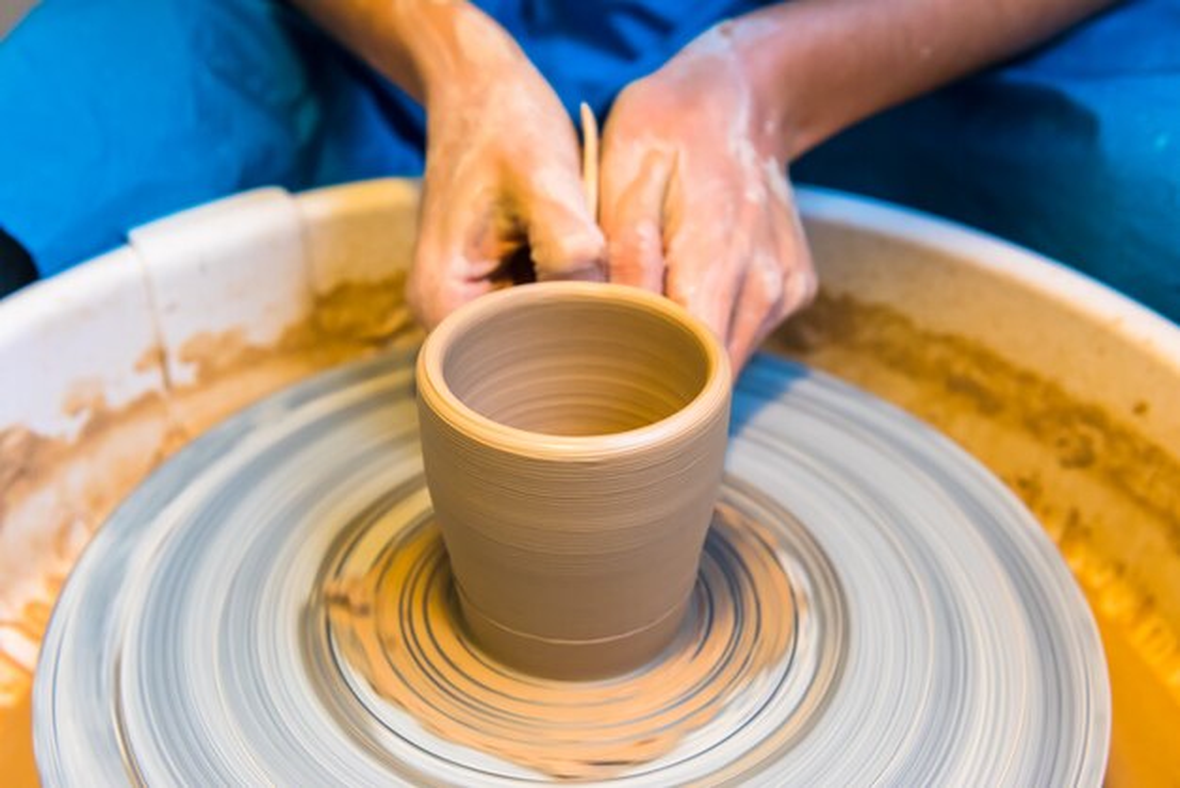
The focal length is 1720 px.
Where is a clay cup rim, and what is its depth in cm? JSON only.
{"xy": [568, 443], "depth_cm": 47.6}
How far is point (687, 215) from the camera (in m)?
0.578
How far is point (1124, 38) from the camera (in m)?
0.690
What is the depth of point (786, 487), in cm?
62.1
